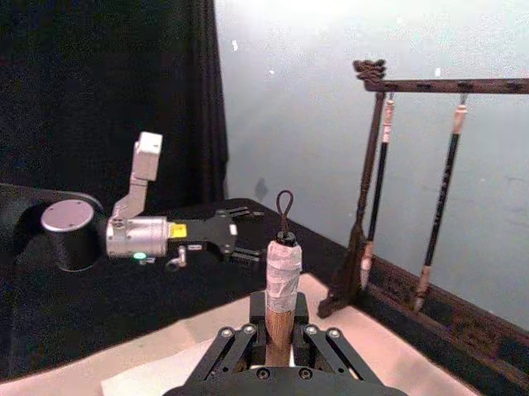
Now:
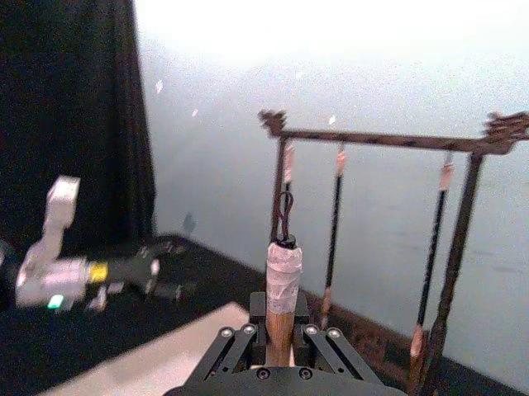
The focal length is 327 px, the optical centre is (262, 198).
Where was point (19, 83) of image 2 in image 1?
[106, 46]
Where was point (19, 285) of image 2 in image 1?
[108, 236]
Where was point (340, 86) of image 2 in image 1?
[455, 28]
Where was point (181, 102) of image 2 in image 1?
[258, 61]
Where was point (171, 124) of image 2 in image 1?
[247, 85]
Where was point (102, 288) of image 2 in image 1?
[182, 247]
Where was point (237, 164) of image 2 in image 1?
[317, 127]
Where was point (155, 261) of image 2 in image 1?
[233, 225]
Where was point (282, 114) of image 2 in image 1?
[381, 63]
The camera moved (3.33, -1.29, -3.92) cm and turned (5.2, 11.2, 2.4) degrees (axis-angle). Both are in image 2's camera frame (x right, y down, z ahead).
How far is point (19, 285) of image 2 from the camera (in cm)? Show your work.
Same point in image 1: (108, 236)
Lens distortion: small
Corrected for the turn = (108, 236) rotated by (-5.2, -11.2, -2.4) degrees = (20, 282)
Shift in y = 282 − 285 = -3 px, too small to triangulate
Depth ≈ 40.2 cm
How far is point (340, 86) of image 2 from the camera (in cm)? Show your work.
Same point in image 1: (455, 28)
Lens distortion: small
Corrected for the turn = (455, 28) rotated by (-5.2, -11.2, -2.4) degrees = (366, 71)
Shift in x = 366 − 340 = 26 px
Pixels from centre = 366 − 262 = 104 px
Depth = (focal length × move right − pixels from centre × move ahead) / shift = (327 × 3.33 − 104 × (-3.92)) / 26 = (1088.91 − (-407.68)) / 26 = 1496.59 / 26 = 57.6 cm
